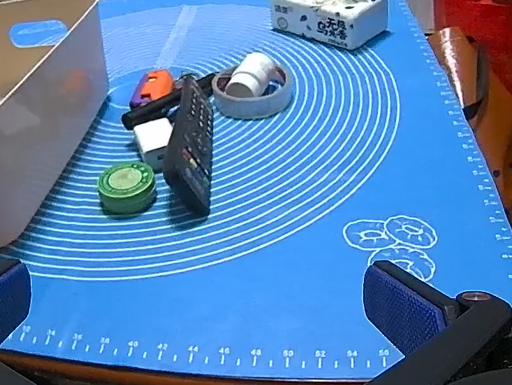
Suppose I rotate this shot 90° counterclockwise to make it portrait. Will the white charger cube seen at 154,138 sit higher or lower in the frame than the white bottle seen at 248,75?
lower

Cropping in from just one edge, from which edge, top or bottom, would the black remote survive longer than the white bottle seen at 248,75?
top

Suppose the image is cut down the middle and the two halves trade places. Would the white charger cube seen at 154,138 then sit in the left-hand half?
no

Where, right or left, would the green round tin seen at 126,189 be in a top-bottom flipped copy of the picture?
left

